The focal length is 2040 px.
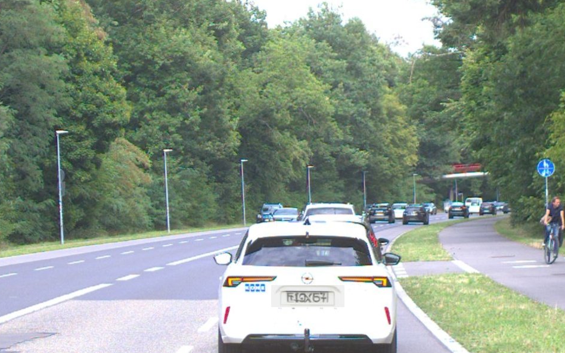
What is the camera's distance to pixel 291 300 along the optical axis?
1896 cm

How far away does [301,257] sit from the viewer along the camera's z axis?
62.8ft

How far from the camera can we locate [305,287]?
18898 millimetres

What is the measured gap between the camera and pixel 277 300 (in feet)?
62.2

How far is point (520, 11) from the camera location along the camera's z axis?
72.2 metres

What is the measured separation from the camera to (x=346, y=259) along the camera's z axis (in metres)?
19.3
